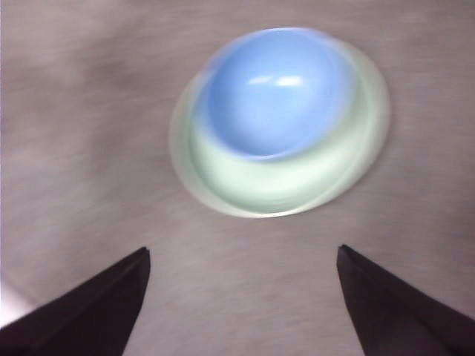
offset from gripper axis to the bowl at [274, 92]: Right 3.4 centimetres, up 2.6 centimetres
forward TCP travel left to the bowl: 27.4 centimetres
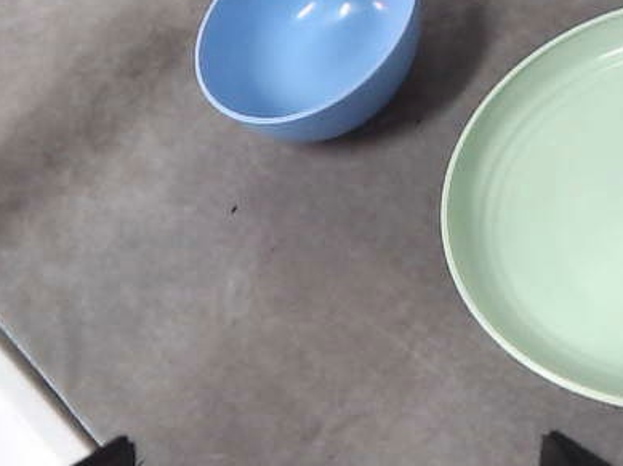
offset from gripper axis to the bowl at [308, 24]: Left 1.9 centimetres, up 6.0 centimetres
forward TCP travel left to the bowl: 38.2 centimetres
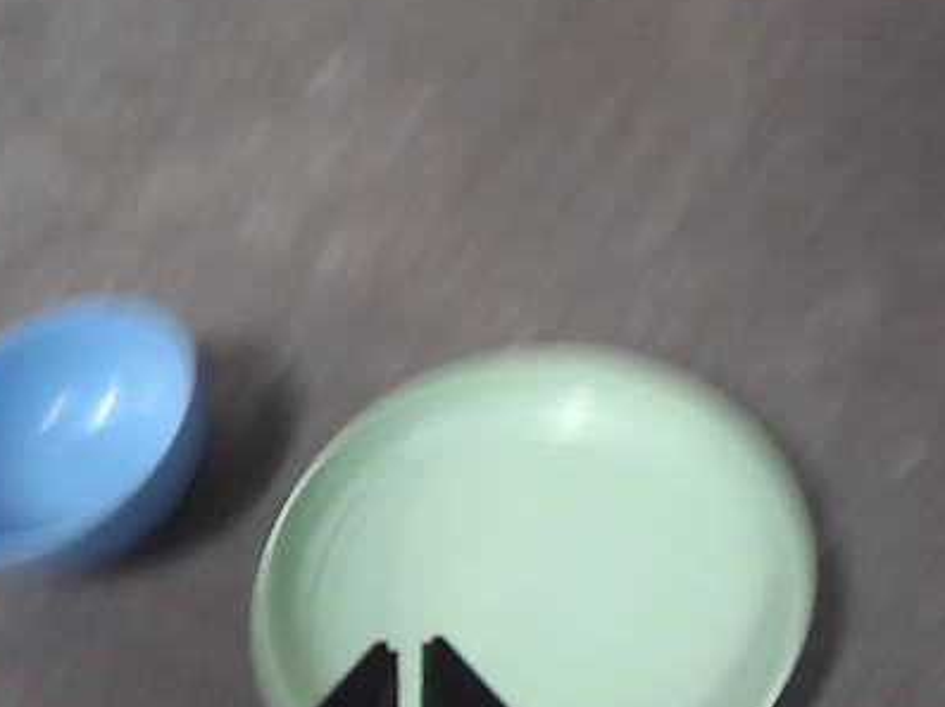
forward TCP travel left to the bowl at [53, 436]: 37.2 centimetres
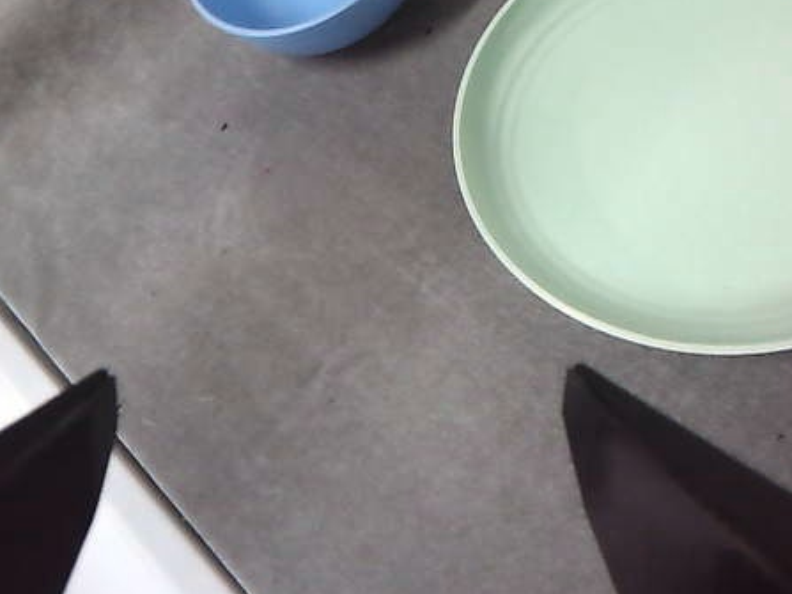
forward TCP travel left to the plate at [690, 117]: 22.2 centimetres
